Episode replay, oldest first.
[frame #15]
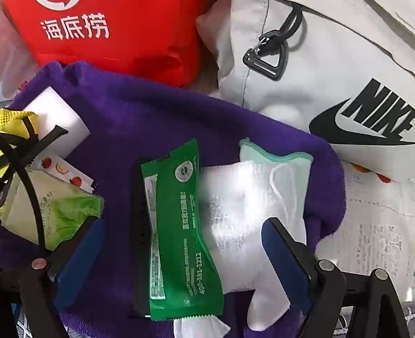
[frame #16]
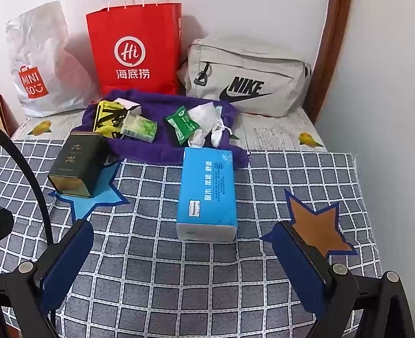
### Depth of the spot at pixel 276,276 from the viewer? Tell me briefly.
Around 29.4 cm.

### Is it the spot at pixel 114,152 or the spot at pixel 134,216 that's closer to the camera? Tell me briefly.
The spot at pixel 134,216, I think.

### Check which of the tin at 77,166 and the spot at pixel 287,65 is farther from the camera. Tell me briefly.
It would be the spot at pixel 287,65.

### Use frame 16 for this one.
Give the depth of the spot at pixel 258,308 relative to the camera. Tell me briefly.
26.1 cm.

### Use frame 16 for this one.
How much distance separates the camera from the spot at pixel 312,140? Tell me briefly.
Approximately 54.7 cm.

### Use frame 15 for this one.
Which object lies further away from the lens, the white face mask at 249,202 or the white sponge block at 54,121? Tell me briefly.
That would be the white sponge block.

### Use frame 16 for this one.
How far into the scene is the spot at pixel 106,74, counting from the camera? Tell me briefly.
The depth is 52.0 cm.

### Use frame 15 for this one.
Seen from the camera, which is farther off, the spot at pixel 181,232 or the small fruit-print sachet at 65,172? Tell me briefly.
The small fruit-print sachet at 65,172 sits farther back.

